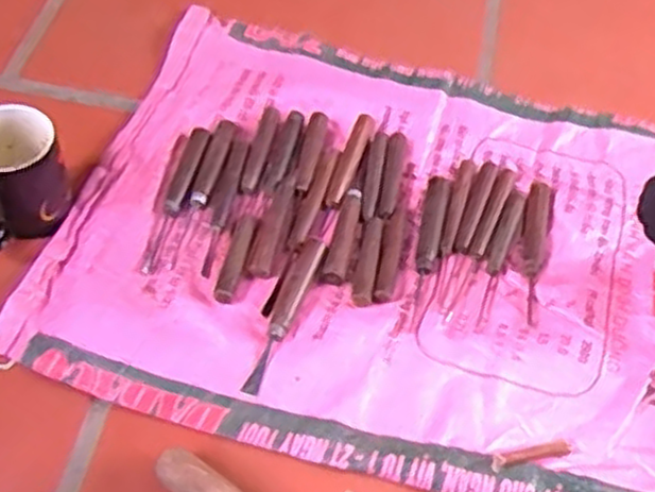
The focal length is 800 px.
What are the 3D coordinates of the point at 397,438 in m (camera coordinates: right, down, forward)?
(0.060, 0.163, 0.666)

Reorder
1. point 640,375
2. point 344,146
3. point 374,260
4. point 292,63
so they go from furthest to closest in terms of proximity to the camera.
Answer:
point 292,63
point 344,146
point 374,260
point 640,375

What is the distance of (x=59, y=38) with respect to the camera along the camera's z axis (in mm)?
941

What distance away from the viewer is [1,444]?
664 millimetres

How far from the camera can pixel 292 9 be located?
1.09 m

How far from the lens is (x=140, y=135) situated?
2.789 feet

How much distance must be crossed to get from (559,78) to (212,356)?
54.1 cm

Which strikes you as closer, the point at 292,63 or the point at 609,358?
the point at 609,358

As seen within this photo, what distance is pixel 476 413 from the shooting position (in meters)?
0.69

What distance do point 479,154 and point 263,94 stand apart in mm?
245

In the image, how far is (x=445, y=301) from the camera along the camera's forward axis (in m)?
0.76

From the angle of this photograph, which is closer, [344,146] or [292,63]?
[344,146]

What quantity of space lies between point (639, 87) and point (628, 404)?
431 millimetres

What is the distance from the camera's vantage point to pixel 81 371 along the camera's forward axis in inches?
26.98

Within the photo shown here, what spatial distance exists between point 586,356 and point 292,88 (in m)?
0.43

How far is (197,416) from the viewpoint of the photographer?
0.67 metres

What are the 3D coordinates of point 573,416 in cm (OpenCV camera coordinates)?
(21.6, 14.9, 68.8)

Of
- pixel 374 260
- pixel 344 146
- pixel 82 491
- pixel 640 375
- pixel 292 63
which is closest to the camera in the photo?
pixel 82 491

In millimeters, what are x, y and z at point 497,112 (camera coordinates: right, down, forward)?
(194, -151, 928)

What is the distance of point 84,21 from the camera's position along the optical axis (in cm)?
96.2

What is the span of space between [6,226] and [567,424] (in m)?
0.53

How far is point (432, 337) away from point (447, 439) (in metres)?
0.11

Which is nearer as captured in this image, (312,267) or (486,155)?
(312,267)
